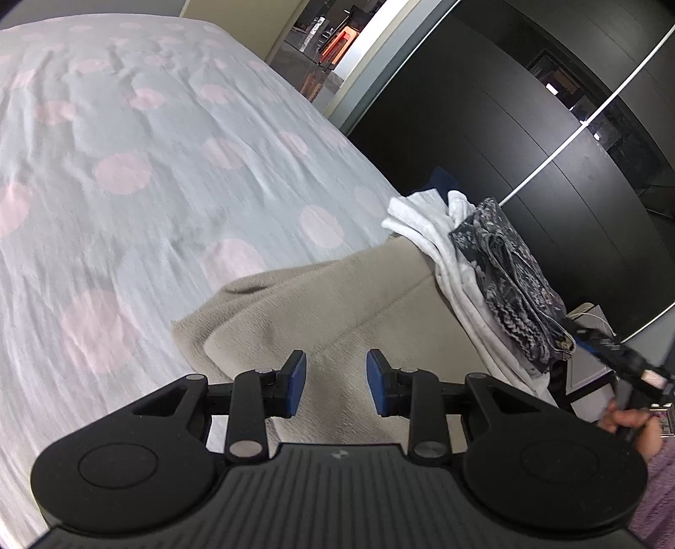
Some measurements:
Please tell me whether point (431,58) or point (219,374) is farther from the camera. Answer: point (431,58)
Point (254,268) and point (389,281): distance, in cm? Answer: 13.7 centimetres
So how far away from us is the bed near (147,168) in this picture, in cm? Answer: 29.6 centimetres
